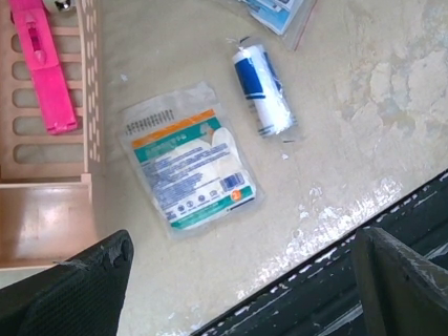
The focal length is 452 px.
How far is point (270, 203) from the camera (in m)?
0.43
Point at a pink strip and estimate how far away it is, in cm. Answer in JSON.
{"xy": [39, 42], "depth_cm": 37.0}
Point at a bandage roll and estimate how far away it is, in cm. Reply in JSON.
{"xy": [263, 89], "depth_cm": 40.6}
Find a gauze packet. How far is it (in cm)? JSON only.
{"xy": [186, 158], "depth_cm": 40.5}
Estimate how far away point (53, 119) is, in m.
0.37
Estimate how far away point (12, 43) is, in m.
0.38
